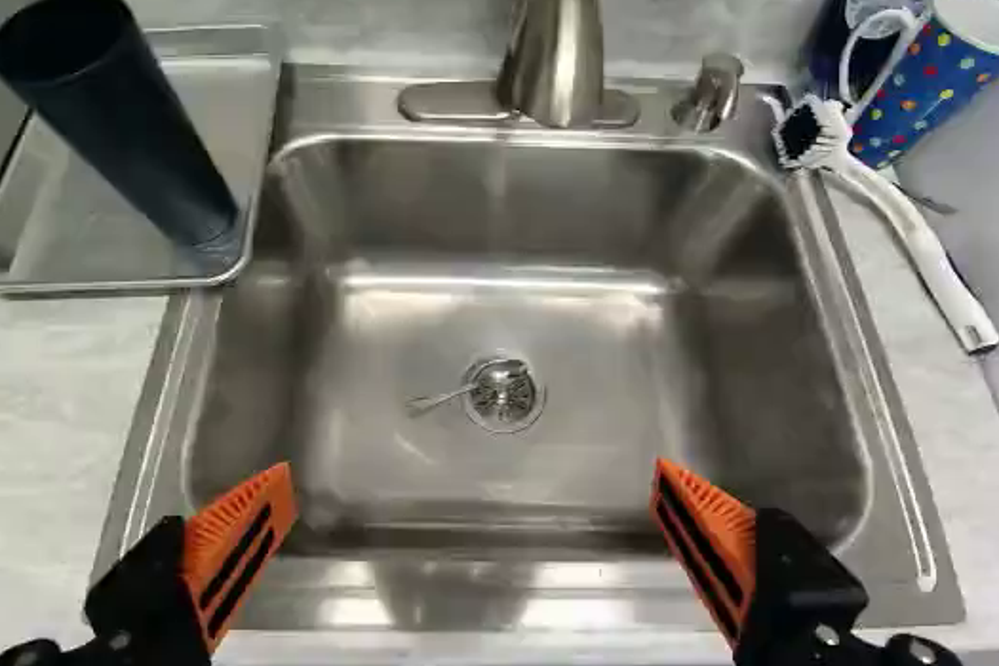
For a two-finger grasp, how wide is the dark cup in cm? Close to 7.8cm.
